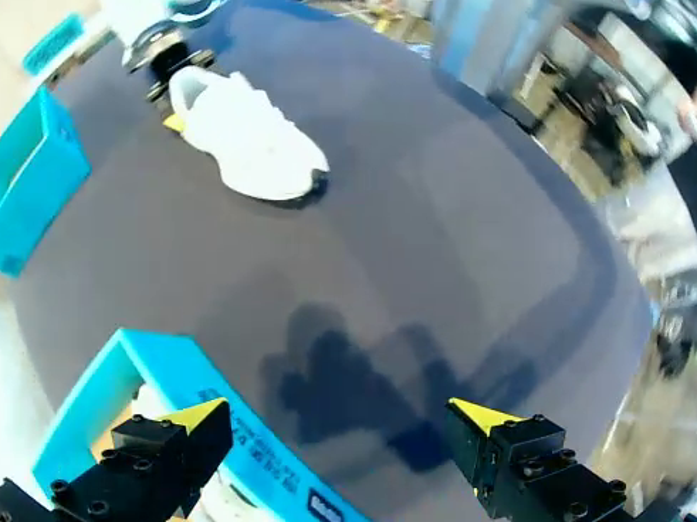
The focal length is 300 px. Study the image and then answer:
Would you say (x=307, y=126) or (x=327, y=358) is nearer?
(x=327, y=358)

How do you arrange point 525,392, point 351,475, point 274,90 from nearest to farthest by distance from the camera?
point 351,475
point 525,392
point 274,90

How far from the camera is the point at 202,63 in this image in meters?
0.367

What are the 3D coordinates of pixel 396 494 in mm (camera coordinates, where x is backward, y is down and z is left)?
(-292, 292, -64)

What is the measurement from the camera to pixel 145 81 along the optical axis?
47.6cm

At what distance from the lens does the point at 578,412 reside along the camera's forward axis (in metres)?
0.328

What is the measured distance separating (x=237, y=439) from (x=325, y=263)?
22.7 cm

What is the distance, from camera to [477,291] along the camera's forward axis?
14.64 inches

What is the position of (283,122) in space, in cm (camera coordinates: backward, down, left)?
(-34.5, -17.6, 8.0)

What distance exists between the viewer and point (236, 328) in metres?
0.343

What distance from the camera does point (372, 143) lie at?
16.81 inches

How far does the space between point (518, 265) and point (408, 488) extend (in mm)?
342

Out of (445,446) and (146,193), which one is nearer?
(445,446)

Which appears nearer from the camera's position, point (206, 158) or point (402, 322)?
point (402, 322)

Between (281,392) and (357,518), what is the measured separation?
18.7 centimetres

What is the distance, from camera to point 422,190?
1.339ft

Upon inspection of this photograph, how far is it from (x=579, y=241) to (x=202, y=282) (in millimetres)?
596

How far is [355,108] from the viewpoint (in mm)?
448

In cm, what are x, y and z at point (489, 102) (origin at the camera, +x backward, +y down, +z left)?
(-47.8, -31.2, -27.1)

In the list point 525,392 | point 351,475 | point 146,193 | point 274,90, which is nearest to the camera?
point 351,475

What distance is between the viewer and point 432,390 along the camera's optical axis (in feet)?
1.093

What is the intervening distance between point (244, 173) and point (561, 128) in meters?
2.149

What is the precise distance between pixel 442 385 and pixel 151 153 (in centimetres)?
57.5
